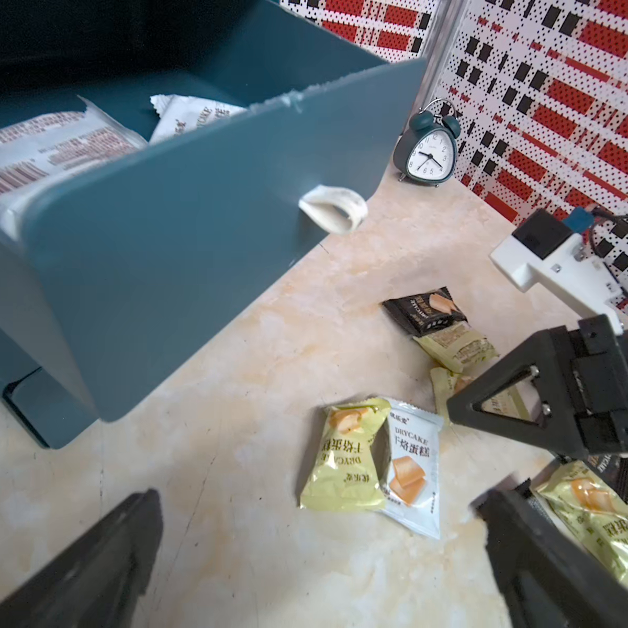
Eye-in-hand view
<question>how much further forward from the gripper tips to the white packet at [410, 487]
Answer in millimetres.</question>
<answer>Around 116 mm to go.</answer>
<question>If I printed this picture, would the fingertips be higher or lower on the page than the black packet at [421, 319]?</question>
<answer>The fingertips are lower in the picture.</answer>
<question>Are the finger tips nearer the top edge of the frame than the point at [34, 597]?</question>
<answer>Yes.</answer>
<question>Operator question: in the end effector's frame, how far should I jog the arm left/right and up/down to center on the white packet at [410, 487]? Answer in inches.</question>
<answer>The in-plane displacement from the gripper axis to the white packet at [410, 487] amounts to 3 in right and 6 in down.</answer>
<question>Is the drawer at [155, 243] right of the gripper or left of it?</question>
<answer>It's left for the drawer at [155, 243].</answer>
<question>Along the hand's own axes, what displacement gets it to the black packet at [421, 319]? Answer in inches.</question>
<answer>In the gripper's frame, the offset from the fingertips to the black packet at [421, 319] is 4 in right, 3 in down and 10 in forward.</answer>
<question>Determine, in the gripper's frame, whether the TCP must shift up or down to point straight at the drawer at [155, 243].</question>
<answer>In the gripper's own frame, the vertical direction toward the drawer at [155, 243] is up.</answer>
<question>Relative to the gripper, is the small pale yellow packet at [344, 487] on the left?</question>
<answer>No</answer>
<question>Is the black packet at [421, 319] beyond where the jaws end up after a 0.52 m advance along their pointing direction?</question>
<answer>No</answer>
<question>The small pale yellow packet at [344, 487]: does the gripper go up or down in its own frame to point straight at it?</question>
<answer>For pointing at the small pale yellow packet at [344, 487], the required vertical shift in the tool frame is down.</answer>
